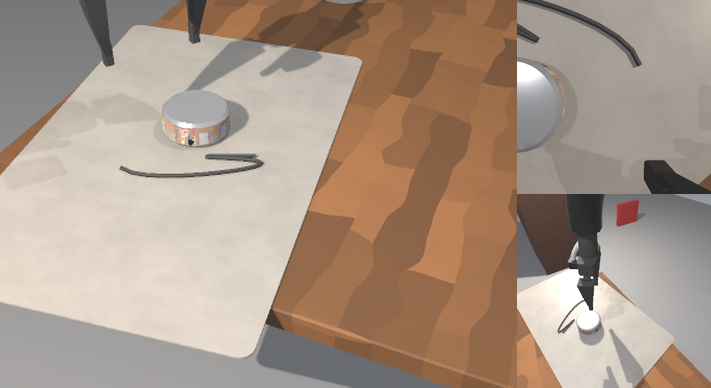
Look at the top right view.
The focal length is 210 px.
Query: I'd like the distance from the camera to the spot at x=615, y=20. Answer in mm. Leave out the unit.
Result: 205
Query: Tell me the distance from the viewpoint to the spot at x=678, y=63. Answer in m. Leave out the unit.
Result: 0.217
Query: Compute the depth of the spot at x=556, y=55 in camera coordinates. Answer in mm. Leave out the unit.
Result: 202
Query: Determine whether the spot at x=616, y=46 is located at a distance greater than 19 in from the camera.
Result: no
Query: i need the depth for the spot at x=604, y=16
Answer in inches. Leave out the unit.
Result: 8.0
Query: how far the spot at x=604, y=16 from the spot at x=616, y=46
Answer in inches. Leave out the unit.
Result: 1.2
